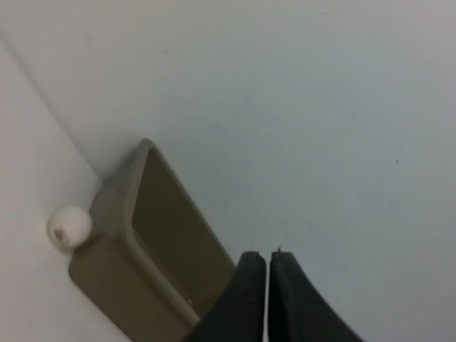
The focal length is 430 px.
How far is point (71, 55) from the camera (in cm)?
52.2
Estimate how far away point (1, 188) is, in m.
0.392
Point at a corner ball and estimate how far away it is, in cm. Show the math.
Pixel: (69, 227)
Edge pixels: (52, 244), (85, 211)
Apparent span = sqrt((85 - 52)**2 + (244 - 211)**2) = 47 px
Real span ~ 4.6 cm
Distance from the camera = focal length * real span / apparent span = 430 * 4.6 / 47 = 42.1 cm
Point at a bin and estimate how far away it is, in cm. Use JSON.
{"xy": [127, 223], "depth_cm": 40.8}
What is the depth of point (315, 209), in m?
0.666
